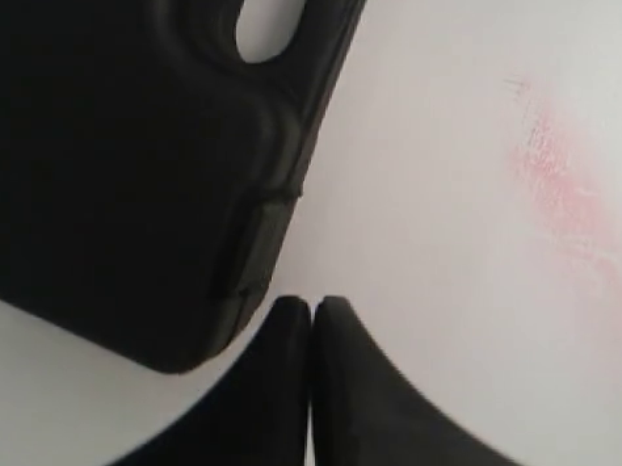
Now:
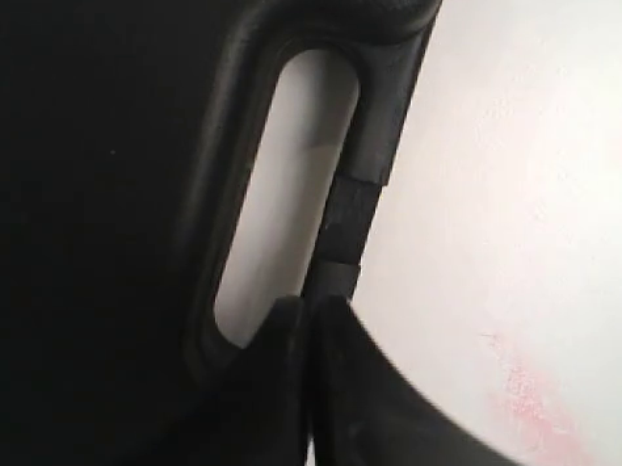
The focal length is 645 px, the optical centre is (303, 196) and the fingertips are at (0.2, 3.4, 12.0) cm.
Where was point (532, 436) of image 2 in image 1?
[550, 195]
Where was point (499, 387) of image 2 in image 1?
[520, 141]
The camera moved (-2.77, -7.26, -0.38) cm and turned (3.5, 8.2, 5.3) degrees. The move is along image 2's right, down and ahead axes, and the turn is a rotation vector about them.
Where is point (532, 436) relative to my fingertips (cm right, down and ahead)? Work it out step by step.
In image 1: (550, 195)
Lens distortion: small
Corrected for the turn = (550, 195) rotated by (-3.5, -8.2, -5.3) degrees = (450, 216)
Disparity in y = 216 - 436 = -220 px
Pixels from centre = 216 - 196 = 20 px
Depth = (focal length * move down - pixels from centre * move ahead) / disparity = (645 * (-7.26) - 20 * (-0.38)) / (-220) = (-4682.7 - (-7.6)) / (-220) = -4675.1 / (-220) = 21.3 cm
Right of the camera: about 7.4 cm
Down from the camera: about 7.8 cm
From the fingertips = (right, down, depth) - fingertips = (7.4, 7.8, 21.3) - (0.2, 3.4, 12.0) = (7.2, 4.4, 9.3) cm
Between the fingers? no
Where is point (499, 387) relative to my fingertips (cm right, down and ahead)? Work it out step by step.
In image 1: (520, 141)
Lens distortion: small
Corrected for the turn = (520, 141) rotated by (-3.5, -8.2, -5.3) degrees = (417, 167)
Disparity in y = 167 - 387 = -220 px
Pixels from centre = 167 - 196 = -29 px
Depth = (focal length * move down - pixels from centre * move ahead) / disparity = (645 * (-7.26) - (-29) * (-0.38)) / (-220) = (-4682.7 - 11.02) / (-220) = -4693.72 / (-220) = 21.3 cm
Right of the camera = (x - centre x) * depth / focal length = (499 - 303) * 21.3 / 645 = 6.5 cm
Down from the camera = (y - centre y) * depth / focal length = (387 - 196) * 21.3 / 645 = 6.3 cm
From the fingertips = (right, down, depth) - fingertips = (6.5, 6.3, 21.3) - (0.2, 3.4, 12.0) = (6.3, 2.9, 9.3) cm
Between the fingers? no
